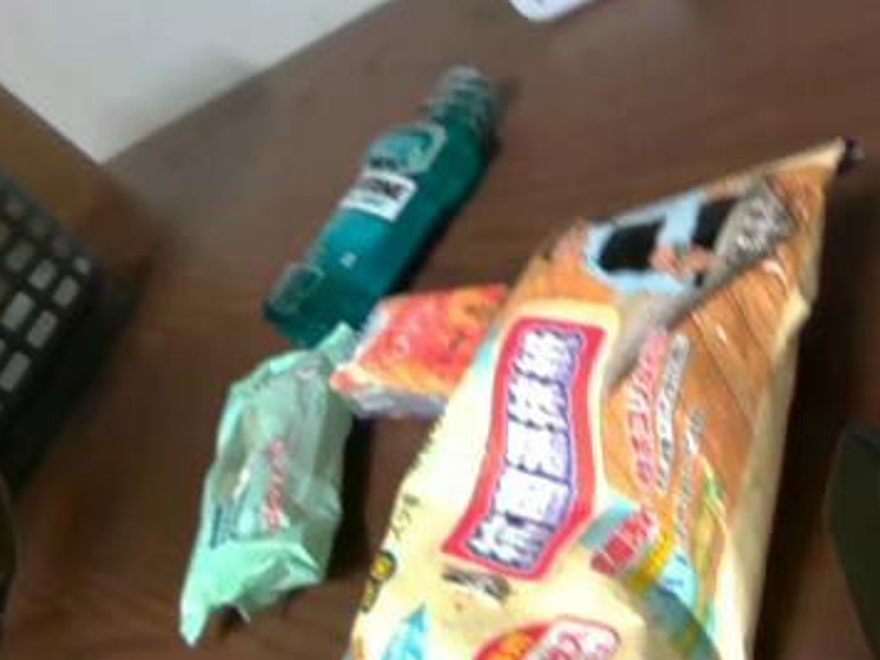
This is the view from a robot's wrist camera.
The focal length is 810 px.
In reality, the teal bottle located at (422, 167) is 51 millimeters wide.
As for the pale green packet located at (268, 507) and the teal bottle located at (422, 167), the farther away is the teal bottle.
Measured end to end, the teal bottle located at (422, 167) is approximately 176 millimeters.
